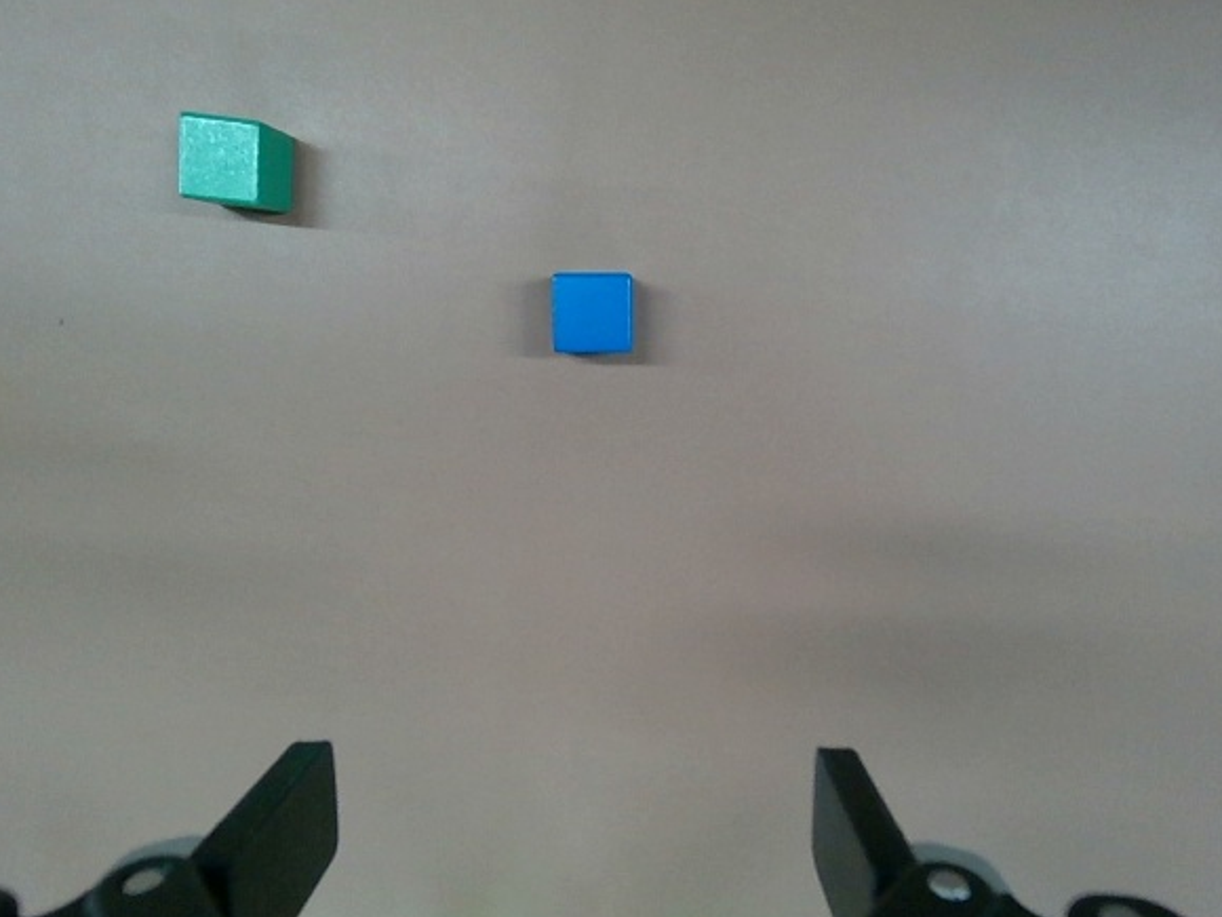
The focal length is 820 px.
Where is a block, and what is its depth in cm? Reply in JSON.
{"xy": [237, 163], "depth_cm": 49.0}
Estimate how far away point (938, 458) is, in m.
0.585
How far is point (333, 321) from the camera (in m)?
0.562
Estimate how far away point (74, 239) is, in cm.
54.9
